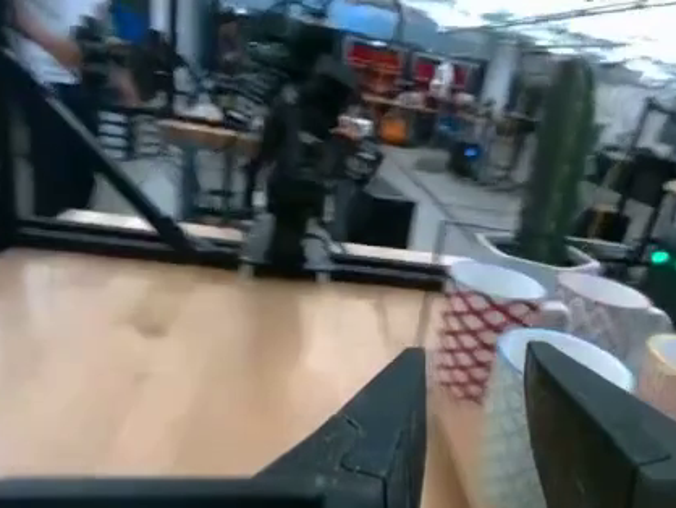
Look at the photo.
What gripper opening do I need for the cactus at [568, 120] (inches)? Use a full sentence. From the image, the width of the cactus at [568, 120] is estimated at 2.1 in.
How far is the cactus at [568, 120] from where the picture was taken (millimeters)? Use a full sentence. The camera sees the cactus at [568, 120] at a depth of 555 mm.
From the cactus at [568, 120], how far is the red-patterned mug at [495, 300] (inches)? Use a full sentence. A string stretched from the cactus at [568, 120] to the red-patterned mug at [495, 300] would measure 9.9 in.
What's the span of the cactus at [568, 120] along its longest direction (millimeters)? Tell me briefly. Lengthwise, the cactus at [568, 120] comes in at around 216 mm.
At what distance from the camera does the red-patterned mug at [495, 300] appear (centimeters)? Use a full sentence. Looking through the camera, the red-patterned mug at [495, 300] is about 41.8 cm away.
